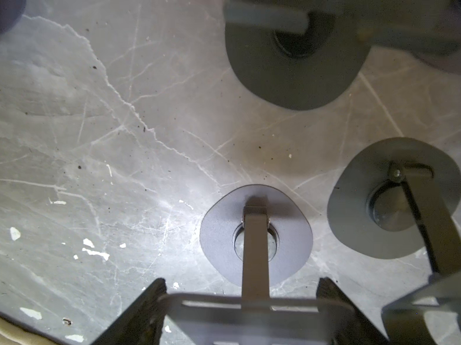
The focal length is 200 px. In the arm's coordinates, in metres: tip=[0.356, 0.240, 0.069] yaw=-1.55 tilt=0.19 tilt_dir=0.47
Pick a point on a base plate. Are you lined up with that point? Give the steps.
Base plate: at (356, 231)
Going straight down, the gripper lands at: (239, 290)
Gap right in the image: about 0.082 m
Gap up in the image: about -0.002 m
Image right, in the arm's axes = (cos(yaw), sin(yaw)) = (cos(-1.55), sin(-1.55)) = (0.021, -1.000)
Image up, in the arm's axes = (-sin(yaw), cos(yaw)) = (1.000, 0.021)
Move = gap right * image right + gap up * image up = 0.082 * (0.021, -1.000) + (-0.002) * (1.000, 0.021) = (0.000, -0.082) m
New position = tip + move = (0.356, 0.240) + (0.000, -0.082) = (0.356, 0.158) m
Length of the move = sqrt(0.000^2 + (-0.082)^2) = 0.082 m
Lined up (within 0.02 m)? 0.082 >= 0.02, so no
